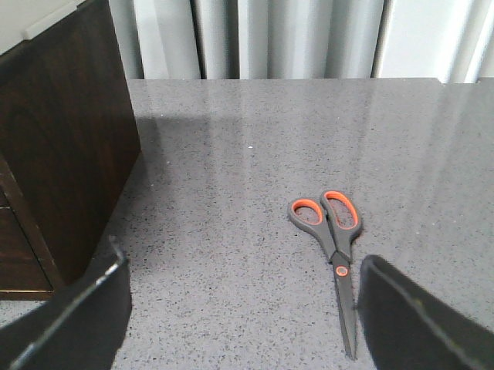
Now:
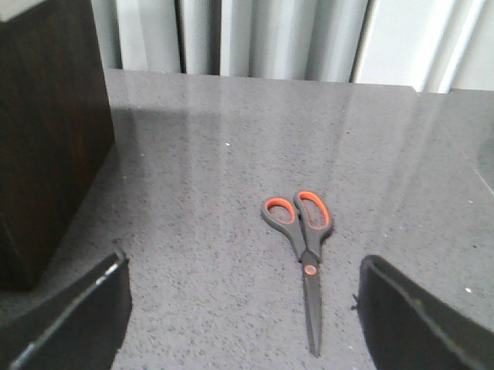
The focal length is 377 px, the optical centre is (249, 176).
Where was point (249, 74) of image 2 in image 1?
[268, 76]
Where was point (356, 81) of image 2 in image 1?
[378, 76]
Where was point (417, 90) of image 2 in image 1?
[443, 81]
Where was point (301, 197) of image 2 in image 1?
[328, 197]
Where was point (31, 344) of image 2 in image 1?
on the gripper
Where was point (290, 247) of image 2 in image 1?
[320, 249]
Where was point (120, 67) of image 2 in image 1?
[142, 77]
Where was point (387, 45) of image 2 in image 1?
[408, 37]
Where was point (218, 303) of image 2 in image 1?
[249, 307]
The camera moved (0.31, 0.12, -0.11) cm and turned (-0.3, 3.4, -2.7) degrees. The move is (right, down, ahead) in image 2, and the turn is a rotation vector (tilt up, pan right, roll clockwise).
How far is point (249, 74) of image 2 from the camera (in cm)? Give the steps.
In image 1: (268, 76)
Lens distortion: small
With the camera's turn undone = (268, 76) rotated by (0.3, -3.4, 2.7) degrees = (250, 75)
Shift in x = 250 − 249 = 1 px, too small to triangulate
Depth ≈ 75.9 cm
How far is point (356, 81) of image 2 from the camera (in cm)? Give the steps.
In image 1: (378, 76)
Lens distortion: small
With the camera's turn undone = (378, 76) rotated by (0.3, -3.4, 2.7) degrees = (358, 81)
Shift in x = 358 − 356 = 2 px, too small to triangulate
Depth ≈ 74.4 cm
